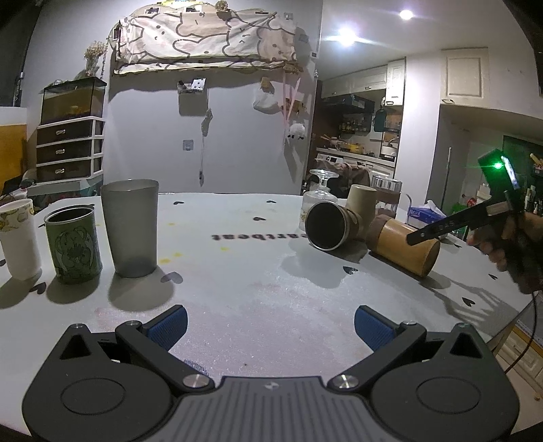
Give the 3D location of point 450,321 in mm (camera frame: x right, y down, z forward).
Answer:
(236, 96, 263)

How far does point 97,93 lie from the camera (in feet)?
2.717

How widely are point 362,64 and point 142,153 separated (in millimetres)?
2430

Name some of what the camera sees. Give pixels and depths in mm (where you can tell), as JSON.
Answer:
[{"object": "cartoon-print cloth", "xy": [204, 37], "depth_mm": 928}, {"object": "glass tank", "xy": [73, 102]}, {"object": "table", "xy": [258, 272], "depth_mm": 342}]

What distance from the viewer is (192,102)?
1.099 m

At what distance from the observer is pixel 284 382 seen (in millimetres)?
60

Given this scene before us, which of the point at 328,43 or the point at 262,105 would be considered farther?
the point at 328,43

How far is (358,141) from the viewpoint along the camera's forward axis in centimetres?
311.8

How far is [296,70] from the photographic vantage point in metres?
1.128

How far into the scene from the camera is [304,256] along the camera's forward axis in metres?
0.405

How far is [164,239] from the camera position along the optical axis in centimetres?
40.7

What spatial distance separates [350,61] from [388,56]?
0.527 meters

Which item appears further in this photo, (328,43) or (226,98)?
(328,43)

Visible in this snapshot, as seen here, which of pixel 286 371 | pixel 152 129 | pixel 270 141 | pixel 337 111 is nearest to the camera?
pixel 286 371

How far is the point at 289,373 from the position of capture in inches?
7.54

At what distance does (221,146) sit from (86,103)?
2.463 ft

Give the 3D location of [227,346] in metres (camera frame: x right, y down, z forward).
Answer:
(-0.039, 0.088, 0.212)

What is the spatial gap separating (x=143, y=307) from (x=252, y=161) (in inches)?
47.55
